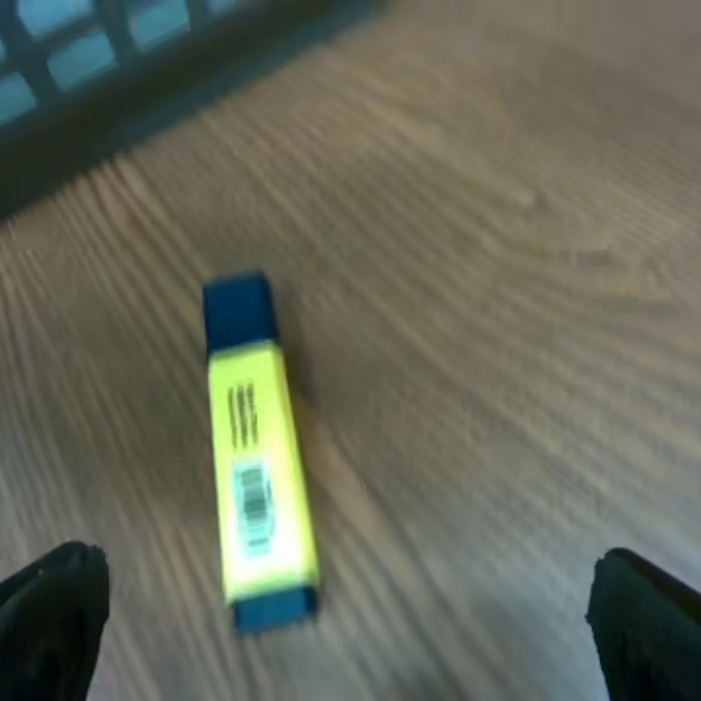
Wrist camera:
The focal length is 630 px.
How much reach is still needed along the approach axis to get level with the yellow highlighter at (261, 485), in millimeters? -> about 74 millimeters
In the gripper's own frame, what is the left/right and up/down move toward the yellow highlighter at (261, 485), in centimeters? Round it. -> 3 centimeters to the left, 4 centimeters down
